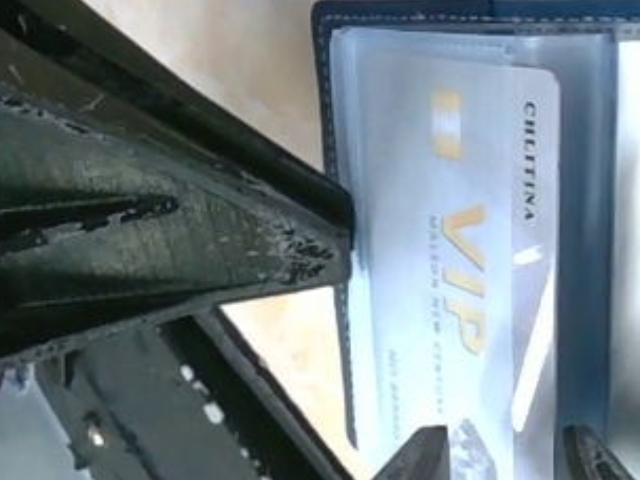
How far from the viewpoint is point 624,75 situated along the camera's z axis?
128 mm

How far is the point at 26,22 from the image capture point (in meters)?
0.178

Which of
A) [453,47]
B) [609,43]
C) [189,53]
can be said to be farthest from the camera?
[189,53]

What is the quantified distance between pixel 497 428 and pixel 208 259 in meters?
0.065

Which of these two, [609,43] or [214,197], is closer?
[609,43]

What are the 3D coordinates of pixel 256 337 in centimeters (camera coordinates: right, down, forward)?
(-1.7, 2.8, 26.7)

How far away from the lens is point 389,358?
0.613ft

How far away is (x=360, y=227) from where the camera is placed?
19.1cm

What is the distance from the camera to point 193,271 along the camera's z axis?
186 mm

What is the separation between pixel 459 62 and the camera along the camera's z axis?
0.491 ft

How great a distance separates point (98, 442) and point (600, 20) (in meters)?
0.302

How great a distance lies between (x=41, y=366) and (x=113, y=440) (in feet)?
0.251

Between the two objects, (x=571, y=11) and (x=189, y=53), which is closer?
(x=571, y=11)

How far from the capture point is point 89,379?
0.388 meters

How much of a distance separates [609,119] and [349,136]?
0.069 m

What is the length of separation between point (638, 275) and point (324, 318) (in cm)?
11.4

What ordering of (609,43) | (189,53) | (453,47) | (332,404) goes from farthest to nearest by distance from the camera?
1. (189,53)
2. (332,404)
3. (453,47)
4. (609,43)

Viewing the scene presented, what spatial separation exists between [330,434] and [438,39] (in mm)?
123

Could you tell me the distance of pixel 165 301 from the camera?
0.188 meters

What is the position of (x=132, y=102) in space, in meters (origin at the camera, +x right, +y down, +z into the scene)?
(-0.033, -0.025, 0.183)

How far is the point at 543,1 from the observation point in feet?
0.482

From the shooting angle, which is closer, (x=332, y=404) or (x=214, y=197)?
(x=214, y=197)

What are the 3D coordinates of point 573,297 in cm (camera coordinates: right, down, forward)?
(3.9, 0.9, 13.7)
